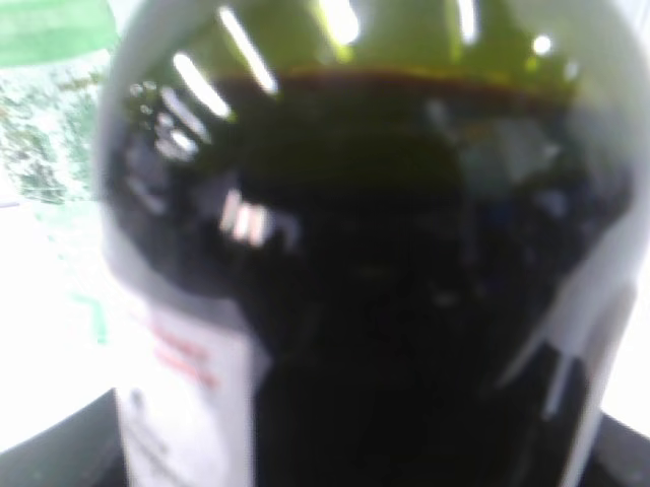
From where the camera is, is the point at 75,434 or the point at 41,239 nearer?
the point at 75,434

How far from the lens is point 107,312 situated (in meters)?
0.26

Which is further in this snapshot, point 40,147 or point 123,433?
point 40,147

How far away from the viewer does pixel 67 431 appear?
74mm

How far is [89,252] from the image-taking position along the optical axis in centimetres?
24.1

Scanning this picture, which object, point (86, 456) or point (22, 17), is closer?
point (86, 456)

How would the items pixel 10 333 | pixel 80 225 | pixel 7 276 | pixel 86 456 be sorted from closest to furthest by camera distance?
pixel 86 456 < pixel 80 225 < pixel 10 333 < pixel 7 276

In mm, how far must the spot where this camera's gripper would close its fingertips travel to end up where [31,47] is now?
167

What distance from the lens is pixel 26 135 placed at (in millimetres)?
205

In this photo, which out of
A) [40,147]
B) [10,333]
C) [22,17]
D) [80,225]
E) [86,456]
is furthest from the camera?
[10,333]

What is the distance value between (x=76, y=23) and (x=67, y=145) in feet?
0.16

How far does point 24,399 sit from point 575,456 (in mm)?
256

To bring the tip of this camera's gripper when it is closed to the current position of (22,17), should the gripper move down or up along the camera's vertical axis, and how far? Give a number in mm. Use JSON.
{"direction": "up", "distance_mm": 110}

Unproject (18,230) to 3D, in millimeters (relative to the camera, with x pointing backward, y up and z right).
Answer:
(-371, -2, -228)

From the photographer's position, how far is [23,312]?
295mm

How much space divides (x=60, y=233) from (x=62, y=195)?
2.2 centimetres

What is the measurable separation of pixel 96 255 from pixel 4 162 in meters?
0.06

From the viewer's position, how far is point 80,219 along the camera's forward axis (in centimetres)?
23.0

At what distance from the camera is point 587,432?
76mm

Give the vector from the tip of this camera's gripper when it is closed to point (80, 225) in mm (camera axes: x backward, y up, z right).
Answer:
(-112, 34, -116)

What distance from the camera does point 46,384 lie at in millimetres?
250

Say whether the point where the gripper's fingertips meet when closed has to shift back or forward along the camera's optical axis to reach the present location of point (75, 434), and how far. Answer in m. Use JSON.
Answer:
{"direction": "back", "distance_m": 0.047}

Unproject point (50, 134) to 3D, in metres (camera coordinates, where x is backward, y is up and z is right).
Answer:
(-0.206, 0.039, -0.114)

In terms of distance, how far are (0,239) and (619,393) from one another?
0.40 metres

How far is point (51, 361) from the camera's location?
263mm

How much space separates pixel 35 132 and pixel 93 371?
12.3 cm

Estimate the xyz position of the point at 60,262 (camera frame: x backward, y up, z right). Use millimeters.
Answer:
(-246, -17, -131)
